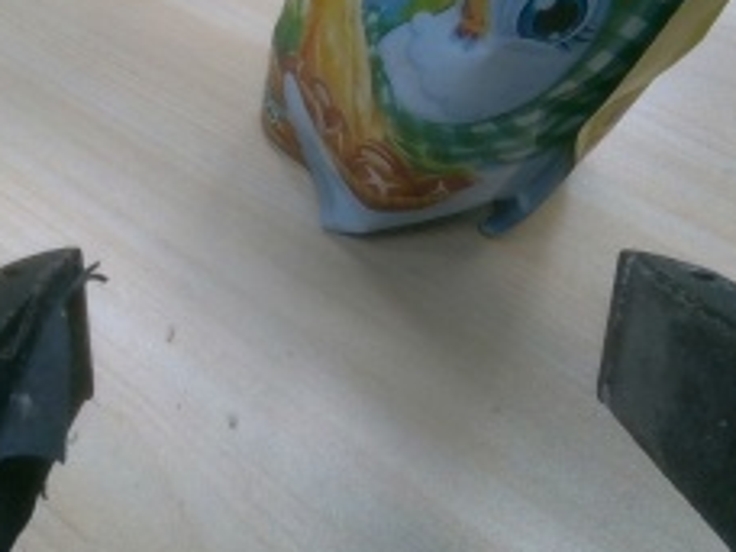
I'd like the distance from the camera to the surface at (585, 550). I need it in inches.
Roughly 5.5 inches.
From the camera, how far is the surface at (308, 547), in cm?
Roughly 13.4 centimeters.
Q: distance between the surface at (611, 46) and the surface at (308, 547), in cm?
Roughly 10.2 centimeters.
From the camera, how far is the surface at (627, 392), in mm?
Roughly 99 millimeters.
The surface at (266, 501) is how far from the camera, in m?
Roughly 0.138 meters.
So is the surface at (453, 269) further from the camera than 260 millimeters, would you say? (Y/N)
N.
